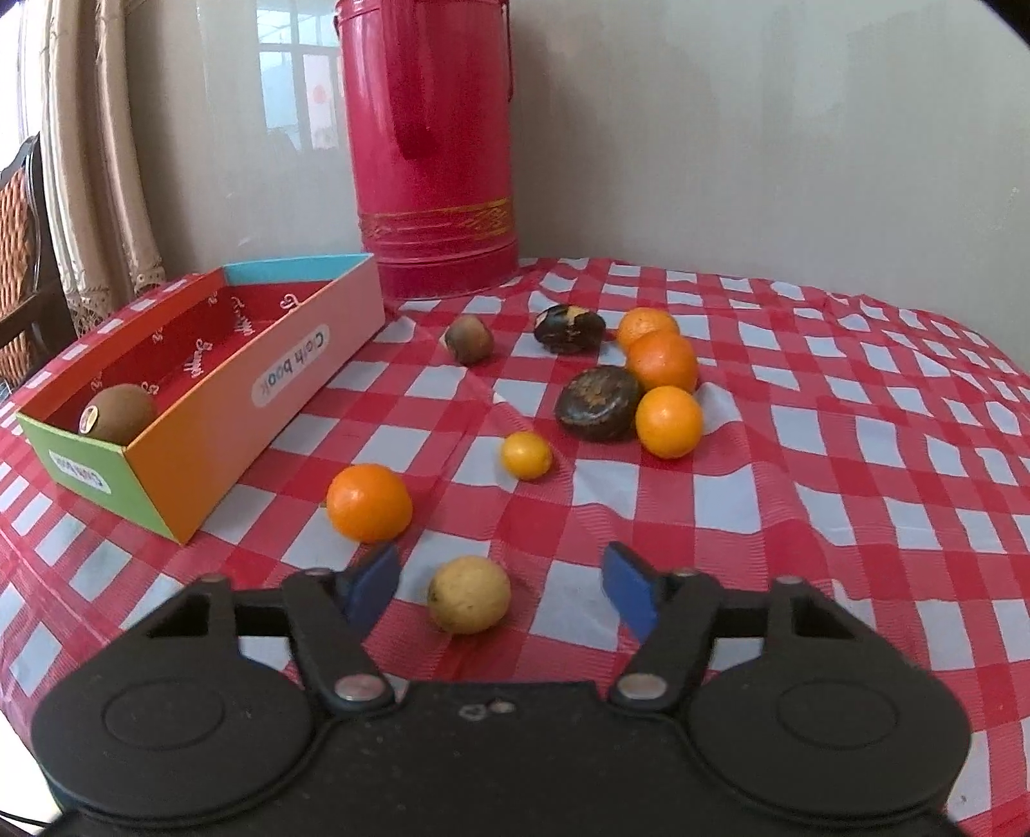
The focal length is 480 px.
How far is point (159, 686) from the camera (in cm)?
4.7
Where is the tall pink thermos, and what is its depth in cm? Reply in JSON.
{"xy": [431, 149], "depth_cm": 31.6}
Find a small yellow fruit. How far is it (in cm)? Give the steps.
Pixel: (469, 593)
Edges: (429, 609), (510, 580)
Size in pixels = sqrt((510 - 429)^2 + (609 - 580)^2) = 86 px
Actual size ≈ 2.8 cm
Distance from the camera = focal length * actual size / size in pixels = 480 * 2.8 / 86 = 15.6 cm
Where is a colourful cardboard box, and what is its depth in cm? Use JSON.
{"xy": [213, 412], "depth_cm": 19.3}
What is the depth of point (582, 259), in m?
0.45
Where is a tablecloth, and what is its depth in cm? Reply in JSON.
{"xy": [837, 464], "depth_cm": 20.2}
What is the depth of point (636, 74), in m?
0.35
